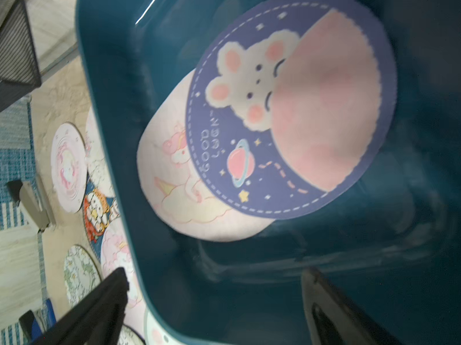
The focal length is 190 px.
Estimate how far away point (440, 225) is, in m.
0.122
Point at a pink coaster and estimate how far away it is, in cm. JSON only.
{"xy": [169, 185], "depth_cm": 22.5}
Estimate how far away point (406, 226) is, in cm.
13.1
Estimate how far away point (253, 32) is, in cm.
17.0
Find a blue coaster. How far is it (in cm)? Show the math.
Position in the image: (286, 113)
Edges: (186, 109), (394, 109)
Span in pixels = 394 - 186 = 208 px
Physical span ~ 17.4 cm
Distance = focal length * physical span / span in pixels = 190 * 17.4 / 208 = 15.9 cm
